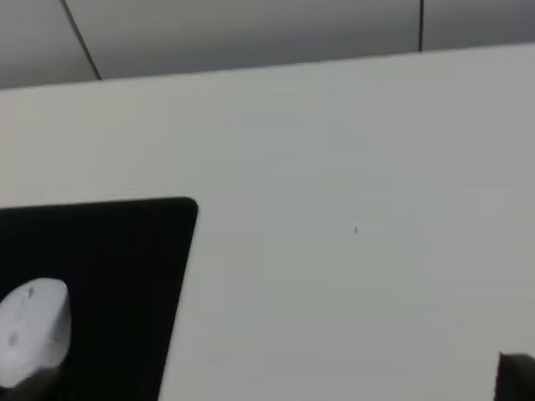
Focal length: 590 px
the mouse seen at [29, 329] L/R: left
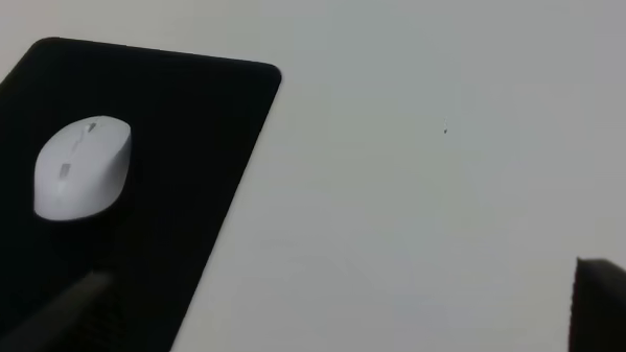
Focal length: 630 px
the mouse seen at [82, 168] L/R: left
